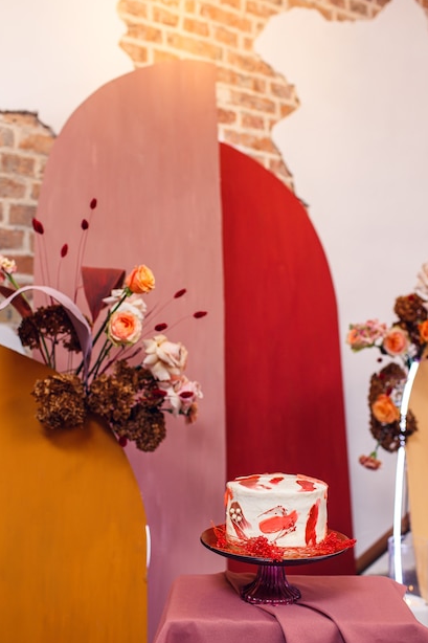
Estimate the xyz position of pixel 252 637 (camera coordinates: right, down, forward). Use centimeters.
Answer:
(7, 54, 117)

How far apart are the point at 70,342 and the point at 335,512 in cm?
123

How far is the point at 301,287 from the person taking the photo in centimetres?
239

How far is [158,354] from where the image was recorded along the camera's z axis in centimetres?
154

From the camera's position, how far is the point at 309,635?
116 cm

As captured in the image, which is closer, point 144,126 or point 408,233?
point 144,126

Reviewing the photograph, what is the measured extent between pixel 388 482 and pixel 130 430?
52.4 inches

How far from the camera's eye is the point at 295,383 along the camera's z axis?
2312mm

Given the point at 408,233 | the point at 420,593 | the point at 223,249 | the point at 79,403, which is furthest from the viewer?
the point at 408,233

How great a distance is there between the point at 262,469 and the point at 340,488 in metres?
0.33

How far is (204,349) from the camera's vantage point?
2078 mm

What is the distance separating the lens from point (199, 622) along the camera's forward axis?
118 cm

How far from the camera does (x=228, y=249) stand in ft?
7.35

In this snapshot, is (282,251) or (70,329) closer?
(70,329)

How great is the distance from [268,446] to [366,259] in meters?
0.84

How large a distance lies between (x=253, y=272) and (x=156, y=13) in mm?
937

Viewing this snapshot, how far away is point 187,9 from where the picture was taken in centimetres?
236

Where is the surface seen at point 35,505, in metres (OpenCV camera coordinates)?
(-0.40, 0.41, 1.50)

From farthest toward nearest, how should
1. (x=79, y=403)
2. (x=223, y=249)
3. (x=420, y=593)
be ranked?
(x=223, y=249)
(x=420, y=593)
(x=79, y=403)

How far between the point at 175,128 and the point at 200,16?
547 mm

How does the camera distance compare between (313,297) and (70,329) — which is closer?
(70,329)

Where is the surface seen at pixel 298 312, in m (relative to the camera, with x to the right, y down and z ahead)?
(0.30, -0.03, 2.36)

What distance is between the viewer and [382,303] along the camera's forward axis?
260cm
